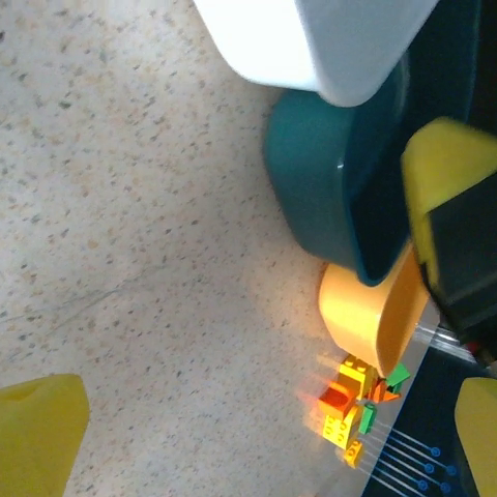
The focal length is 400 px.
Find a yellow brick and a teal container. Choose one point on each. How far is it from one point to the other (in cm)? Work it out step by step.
Yellow brick: pixel (355, 373), depth ≈ 47.8 cm
Teal container: pixel (332, 157), depth ≈ 21.2 cm
Gap in the image plane ≈ 20.9 cm
Depth gap = 47.8 - 21.2 = 26.6 cm
Distance = √(gap in the image plane² + depth gap²) = √(20.9² + 26.6²) = 33.8 cm
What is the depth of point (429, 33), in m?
0.356
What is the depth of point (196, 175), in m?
0.219
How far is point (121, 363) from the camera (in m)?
0.211
